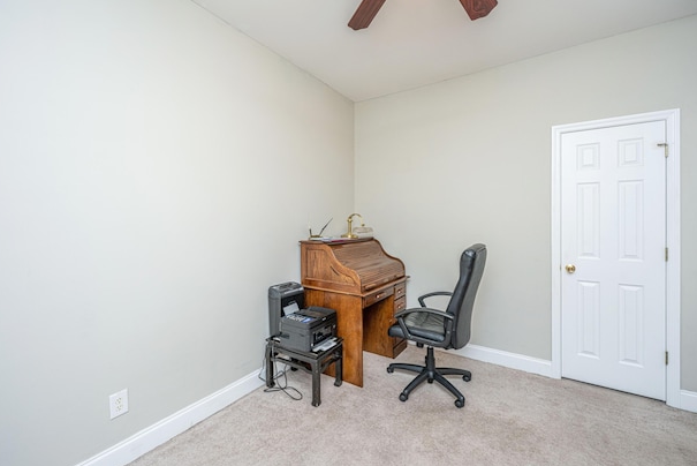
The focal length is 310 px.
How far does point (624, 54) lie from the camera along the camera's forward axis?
235 centimetres

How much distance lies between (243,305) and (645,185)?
3.11m

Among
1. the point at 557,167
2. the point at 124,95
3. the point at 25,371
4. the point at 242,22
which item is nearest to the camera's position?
the point at 25,371

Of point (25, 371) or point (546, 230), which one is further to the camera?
point (546, 230)

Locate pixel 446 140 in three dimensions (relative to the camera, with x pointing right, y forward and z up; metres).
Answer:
(0.97, 3.08, 0.92)

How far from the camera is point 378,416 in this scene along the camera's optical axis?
6.67 ft

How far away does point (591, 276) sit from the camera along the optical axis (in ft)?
8.17

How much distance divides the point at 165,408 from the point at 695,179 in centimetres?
377

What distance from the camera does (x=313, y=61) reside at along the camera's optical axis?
2.70 meters

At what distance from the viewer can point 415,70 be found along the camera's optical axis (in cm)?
288

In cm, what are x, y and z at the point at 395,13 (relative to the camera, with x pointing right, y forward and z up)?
(31, 206, 146)

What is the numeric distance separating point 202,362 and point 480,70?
3.35 m

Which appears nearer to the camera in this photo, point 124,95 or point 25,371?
point 25,371

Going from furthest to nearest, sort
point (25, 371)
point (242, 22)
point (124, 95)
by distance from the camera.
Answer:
1. point (242, 22)
2. point (124, 95)
3. point (25, 371)

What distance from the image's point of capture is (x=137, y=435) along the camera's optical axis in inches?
65.0

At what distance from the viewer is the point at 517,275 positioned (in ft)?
9.05

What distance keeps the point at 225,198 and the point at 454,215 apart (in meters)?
2.12

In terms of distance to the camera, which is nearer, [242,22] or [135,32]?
[135,32]

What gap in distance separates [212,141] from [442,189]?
84.7 inches

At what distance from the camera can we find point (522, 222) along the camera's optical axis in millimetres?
2733

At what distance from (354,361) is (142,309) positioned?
1525 mm

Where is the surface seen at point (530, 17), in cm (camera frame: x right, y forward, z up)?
(125, 215, 147)

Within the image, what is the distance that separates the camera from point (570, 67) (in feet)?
8.31
